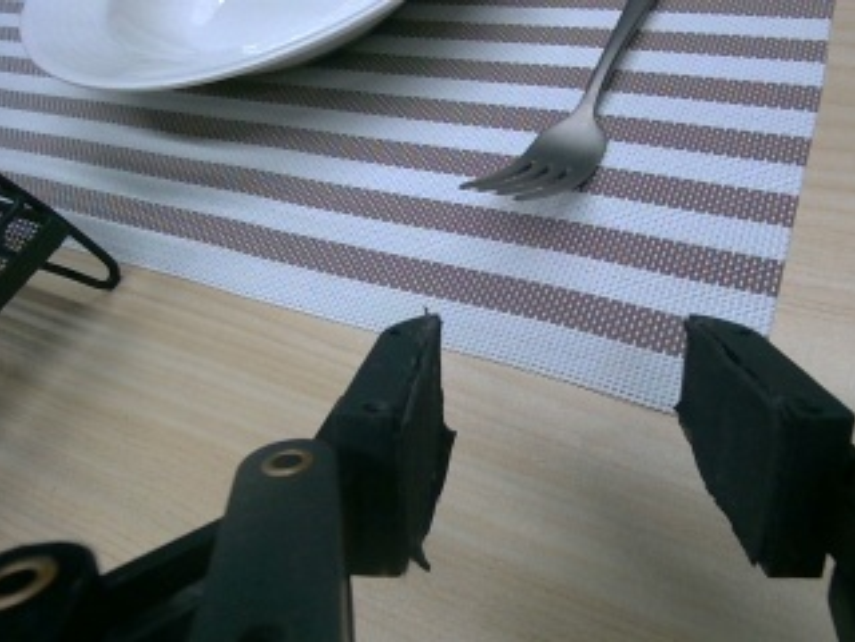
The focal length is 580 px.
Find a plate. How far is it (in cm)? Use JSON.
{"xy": [188, 33], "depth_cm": 25.6}
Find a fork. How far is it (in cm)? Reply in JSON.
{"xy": [567, 143], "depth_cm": 18.3}
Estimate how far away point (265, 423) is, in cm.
15.5
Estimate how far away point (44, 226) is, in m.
0.17
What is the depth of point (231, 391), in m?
0.16
